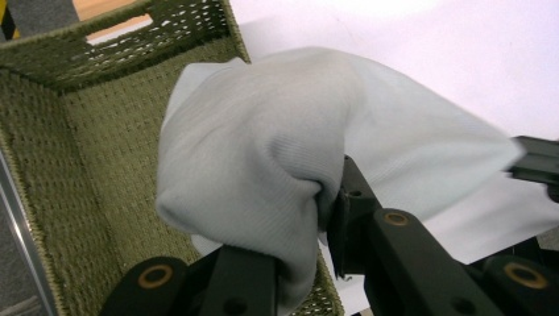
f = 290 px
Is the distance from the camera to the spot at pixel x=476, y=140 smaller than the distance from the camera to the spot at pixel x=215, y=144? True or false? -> false
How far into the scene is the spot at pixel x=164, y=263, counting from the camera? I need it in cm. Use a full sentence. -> Relative to the camera, the spot at pixel x=164, y=263 sits at a depth of 6.3 cm.
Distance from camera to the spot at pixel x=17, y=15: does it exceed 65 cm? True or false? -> true
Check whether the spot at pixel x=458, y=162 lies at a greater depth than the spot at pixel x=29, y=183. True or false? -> false
